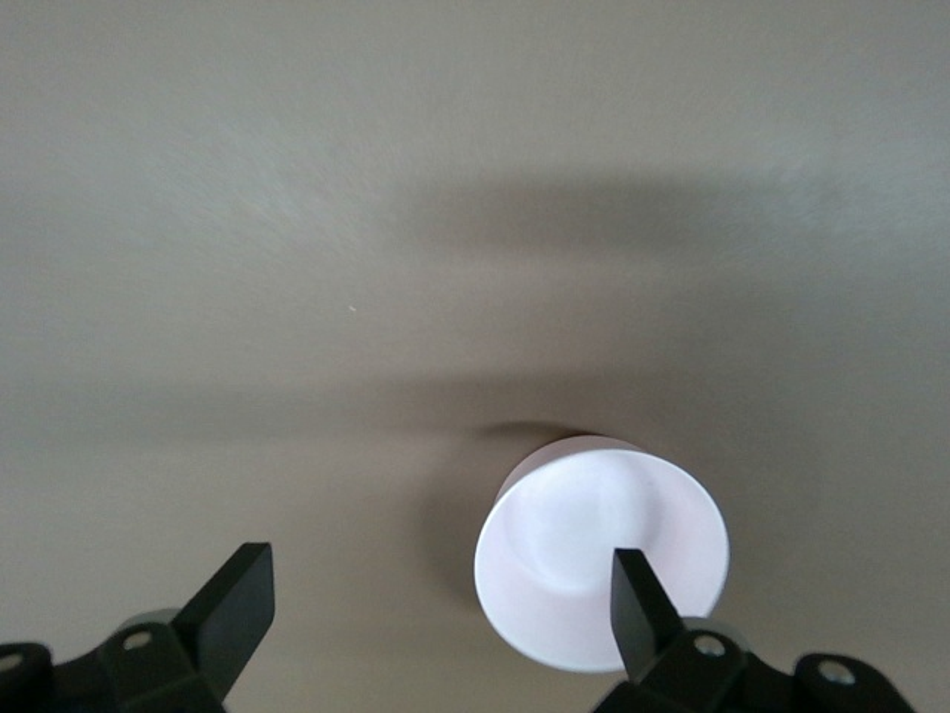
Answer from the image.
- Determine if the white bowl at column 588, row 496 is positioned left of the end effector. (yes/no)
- No.
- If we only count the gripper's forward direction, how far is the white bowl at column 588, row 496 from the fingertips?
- 14.5cm.
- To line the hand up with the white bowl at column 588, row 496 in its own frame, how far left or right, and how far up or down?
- 6.9cm to the right and 2.3cm down.
